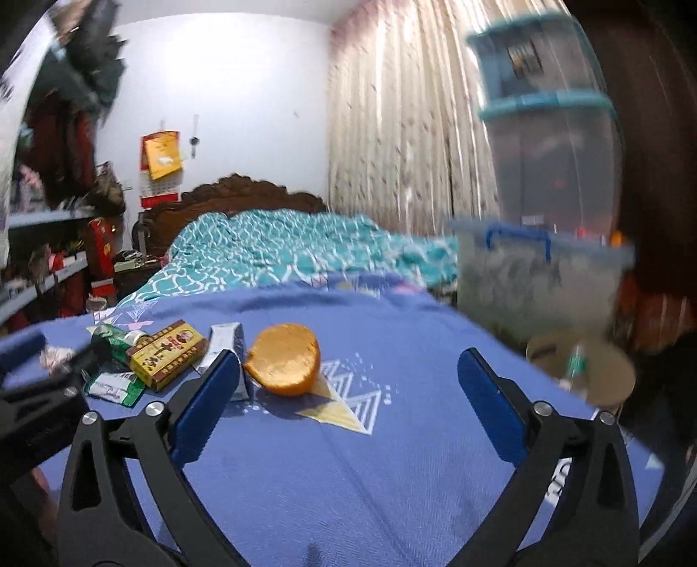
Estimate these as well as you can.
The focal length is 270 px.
How far into the scene is the headboard at (235, 192), counting from the camera? I need it in m. Round it.
=> 2.2 m.
